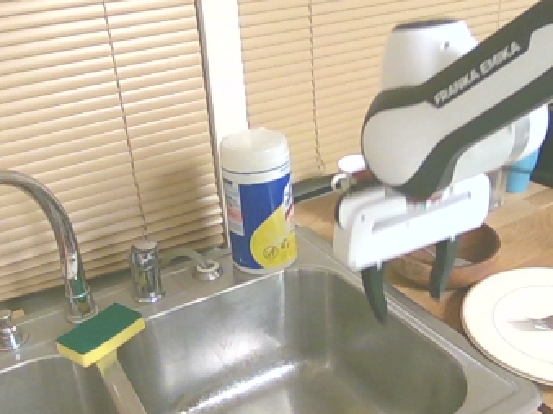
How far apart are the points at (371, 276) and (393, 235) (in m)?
0.06
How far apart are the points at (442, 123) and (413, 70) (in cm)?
13.9
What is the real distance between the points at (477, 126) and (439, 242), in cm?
31.7
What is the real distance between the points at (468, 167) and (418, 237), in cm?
19.7
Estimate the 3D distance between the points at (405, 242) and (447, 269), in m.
0.10
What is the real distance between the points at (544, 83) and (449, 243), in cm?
36.0
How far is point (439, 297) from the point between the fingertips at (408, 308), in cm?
4.2
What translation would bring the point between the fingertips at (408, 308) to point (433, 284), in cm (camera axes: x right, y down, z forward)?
3.3, -2.8, 1.3
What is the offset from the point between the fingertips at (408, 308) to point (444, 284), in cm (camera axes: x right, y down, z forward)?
4.3, -3.1, -0.4
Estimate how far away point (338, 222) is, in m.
0.70
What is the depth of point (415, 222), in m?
0.72
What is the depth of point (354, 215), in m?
0.68
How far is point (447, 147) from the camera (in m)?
0.51
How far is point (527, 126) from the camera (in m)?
0.57
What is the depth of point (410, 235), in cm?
72.0
